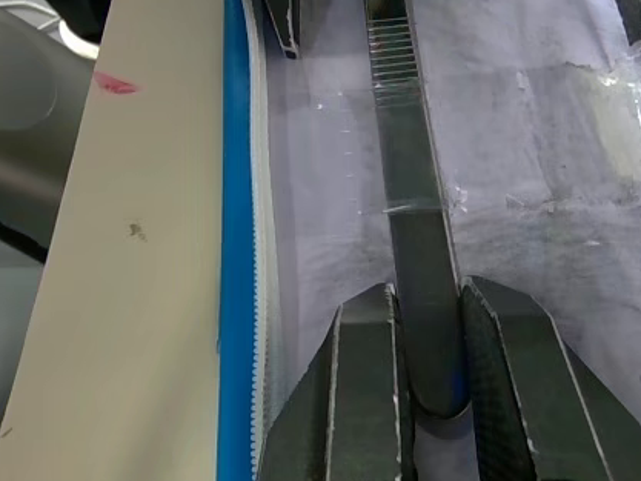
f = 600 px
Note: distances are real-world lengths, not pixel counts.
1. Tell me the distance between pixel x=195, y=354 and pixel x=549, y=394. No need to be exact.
0.06 m
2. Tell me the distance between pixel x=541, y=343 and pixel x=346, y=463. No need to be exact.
0.03 m
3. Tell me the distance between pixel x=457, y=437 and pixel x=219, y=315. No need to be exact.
0.04 m
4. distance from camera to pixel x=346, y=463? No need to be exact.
0.06 m
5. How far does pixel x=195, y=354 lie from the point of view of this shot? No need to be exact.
0.10 m
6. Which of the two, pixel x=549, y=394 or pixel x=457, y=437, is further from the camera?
pixel x=457, y=437
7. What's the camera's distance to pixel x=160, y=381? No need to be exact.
0.10 m
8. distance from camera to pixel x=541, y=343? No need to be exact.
0.07 m
